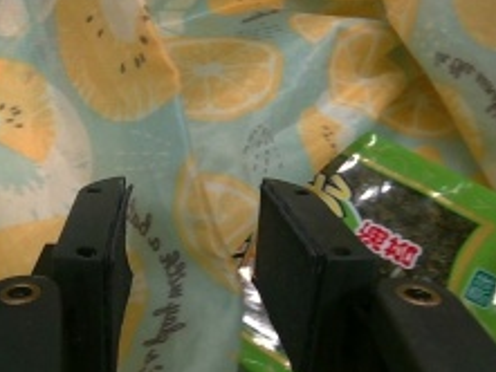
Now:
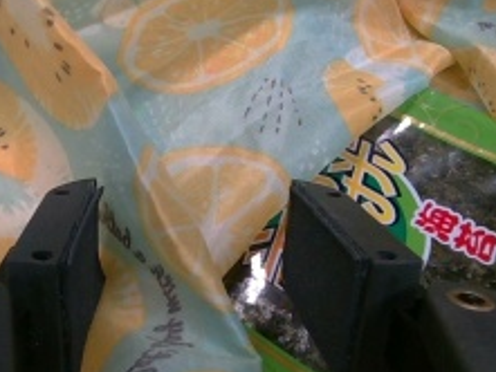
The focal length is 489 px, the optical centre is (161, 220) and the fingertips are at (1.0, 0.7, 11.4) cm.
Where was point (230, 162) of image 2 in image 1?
[227, 192]
